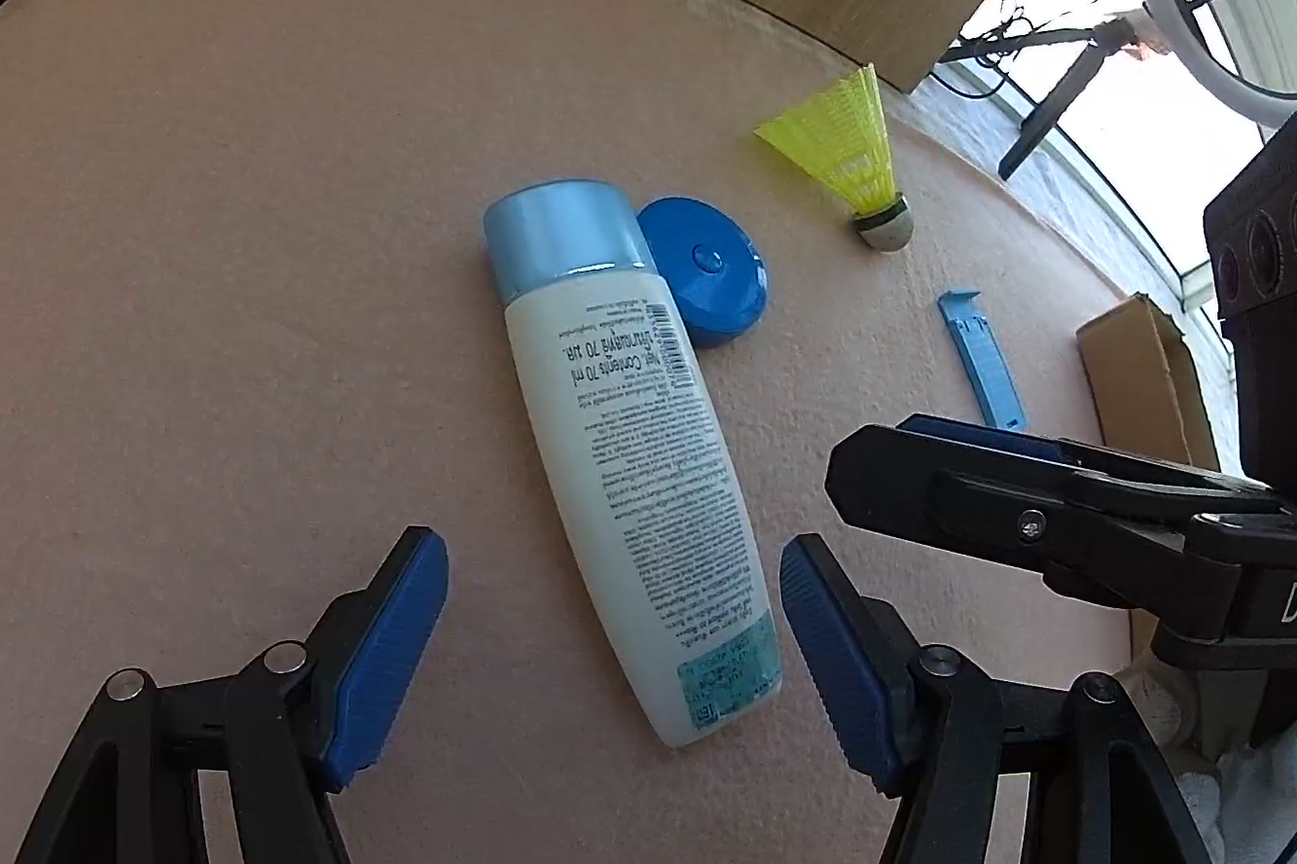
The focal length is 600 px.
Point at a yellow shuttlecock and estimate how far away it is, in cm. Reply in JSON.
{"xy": [851, 152], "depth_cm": 21.7}
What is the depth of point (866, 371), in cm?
21.8
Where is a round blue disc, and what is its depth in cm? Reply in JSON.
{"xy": [703, 273], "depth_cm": 18.1}
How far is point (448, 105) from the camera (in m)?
0.183
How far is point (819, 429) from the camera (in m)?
0.196
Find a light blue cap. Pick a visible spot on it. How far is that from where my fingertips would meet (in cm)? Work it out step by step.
Where the fingertips would meet: at (614, 533), depth ≈ 13.1 cm
Light blue cap: at (572, 236), depth ≈ 14.5 cm
Forward = object depth − fingertip depth = 14.5 − 13.1 = 1.4 cm
Right of the fingertips ≈ -1.0 cm
Down from the fingertips ≈ -6.9 cm
Straight-line distance = √(forward² + right² + down²) = √(1.4² + (-1.0)² + (-6.9)²) = 7.1 cm
